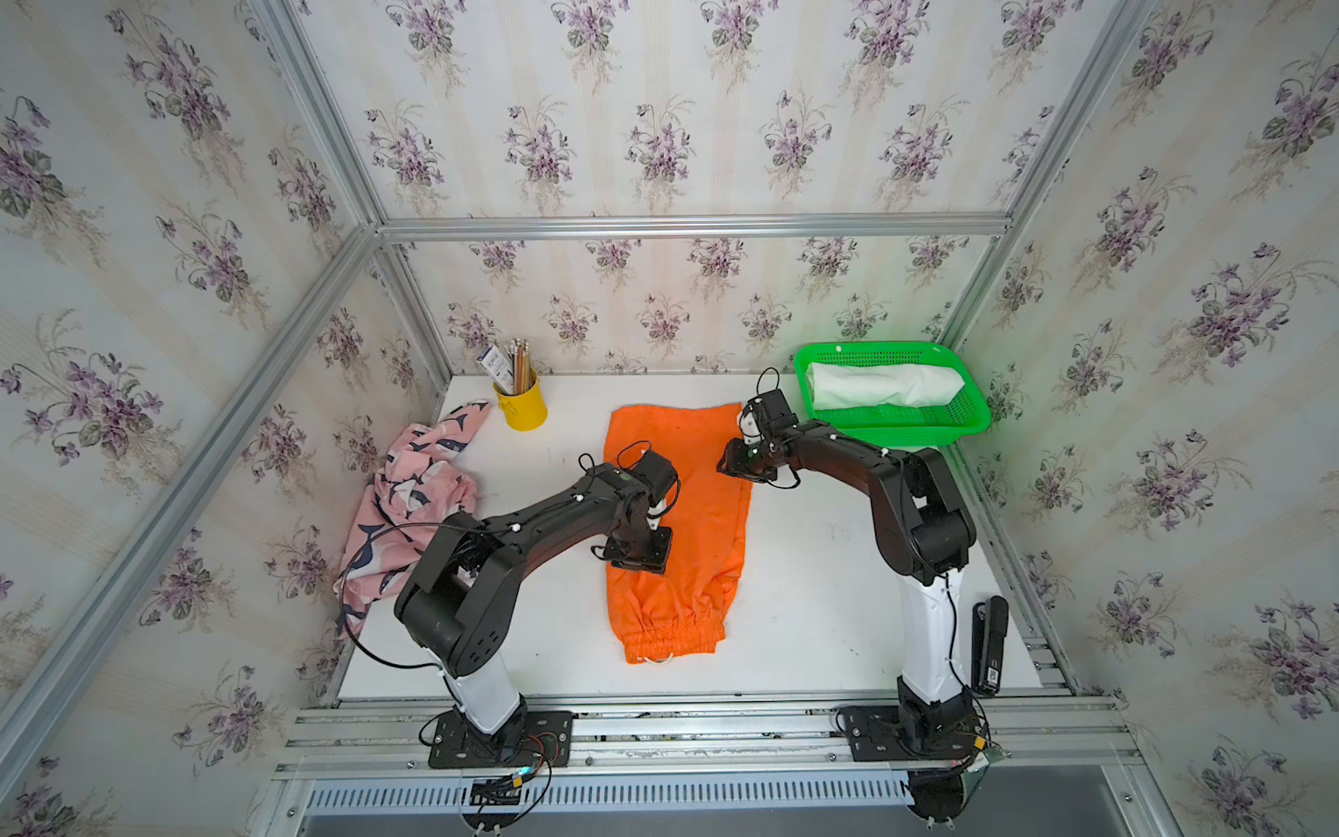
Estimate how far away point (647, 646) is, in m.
0.80
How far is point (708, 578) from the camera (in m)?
0.88
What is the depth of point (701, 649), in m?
0.81
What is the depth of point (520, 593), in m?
0.48
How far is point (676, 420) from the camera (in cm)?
114.9
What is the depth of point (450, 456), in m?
1.05
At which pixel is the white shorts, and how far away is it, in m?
(828, 386), 1.127 m
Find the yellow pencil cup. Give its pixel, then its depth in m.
(526, 411), 1.065 m
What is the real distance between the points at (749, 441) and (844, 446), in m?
0.27
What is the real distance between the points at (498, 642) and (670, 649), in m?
0.38
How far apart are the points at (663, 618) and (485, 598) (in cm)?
44.2
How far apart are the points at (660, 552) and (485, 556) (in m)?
0.33
